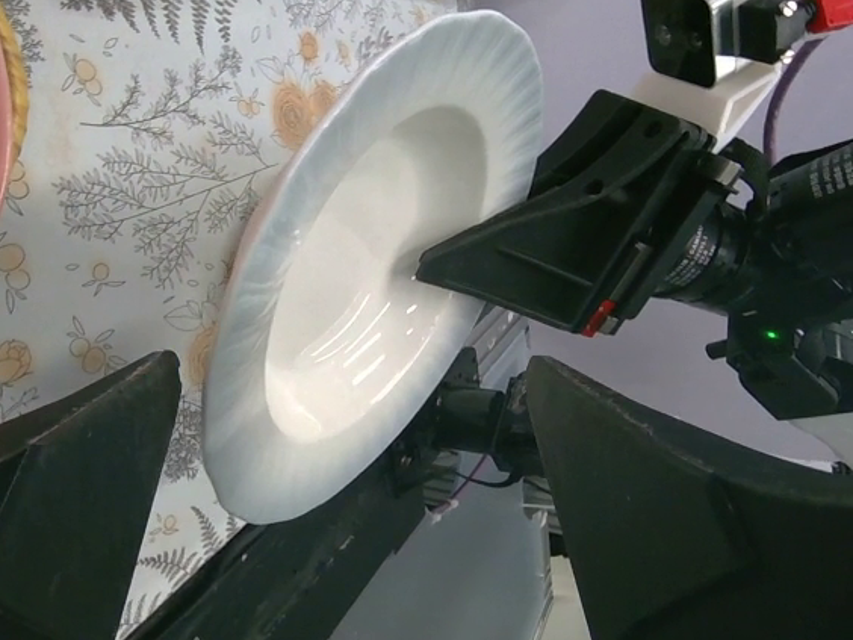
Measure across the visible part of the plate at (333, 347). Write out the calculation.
Real size ≈ 16.2 cm
Opposite edges: (221, 502), (515, 24)
Size in the image = √((515 − 221)² + (502 − 24)²) = 561 px
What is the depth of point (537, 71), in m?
0.206
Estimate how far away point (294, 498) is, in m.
0.204
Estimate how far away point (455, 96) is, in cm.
18.2
